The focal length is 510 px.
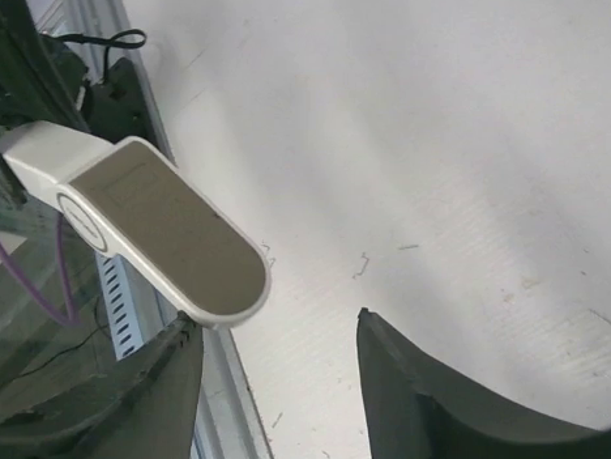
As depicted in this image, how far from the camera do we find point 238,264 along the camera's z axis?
136mm

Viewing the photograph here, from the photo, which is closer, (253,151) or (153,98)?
(253,151)

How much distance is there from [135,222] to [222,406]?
0.284m

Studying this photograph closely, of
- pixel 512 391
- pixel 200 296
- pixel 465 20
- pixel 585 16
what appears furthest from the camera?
pixel 465 20

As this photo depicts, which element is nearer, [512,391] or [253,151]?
[512,391]

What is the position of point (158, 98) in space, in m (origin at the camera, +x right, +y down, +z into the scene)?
(-0.149, -0.132, 0.516)

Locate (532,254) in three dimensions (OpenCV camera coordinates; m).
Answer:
(0.130, 0.014, 0.295)

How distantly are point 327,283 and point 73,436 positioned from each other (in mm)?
305

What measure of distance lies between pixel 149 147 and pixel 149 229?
29 mm

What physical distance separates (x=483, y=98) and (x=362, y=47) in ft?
0.358

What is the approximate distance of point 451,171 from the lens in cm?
33.4

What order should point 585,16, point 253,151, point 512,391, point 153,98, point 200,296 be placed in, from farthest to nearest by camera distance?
point 153,98 > point 253,151 > point 585,16 > point 512,391 > point 200,296

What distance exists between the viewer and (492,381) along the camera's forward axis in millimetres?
287

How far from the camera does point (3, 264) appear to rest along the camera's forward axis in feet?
2.019

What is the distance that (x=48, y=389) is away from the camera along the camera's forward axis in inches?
20.04

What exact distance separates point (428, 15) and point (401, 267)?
18.4 cm

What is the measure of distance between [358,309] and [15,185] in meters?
0.228

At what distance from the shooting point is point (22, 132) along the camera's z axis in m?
0.172

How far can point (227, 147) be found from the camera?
44.7cm

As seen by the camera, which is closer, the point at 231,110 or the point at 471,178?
the point at 471,178

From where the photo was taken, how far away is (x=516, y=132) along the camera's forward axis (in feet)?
1.047

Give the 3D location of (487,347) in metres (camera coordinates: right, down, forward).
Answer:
(0.105, 0.068, 0.293)

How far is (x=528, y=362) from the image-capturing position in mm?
280
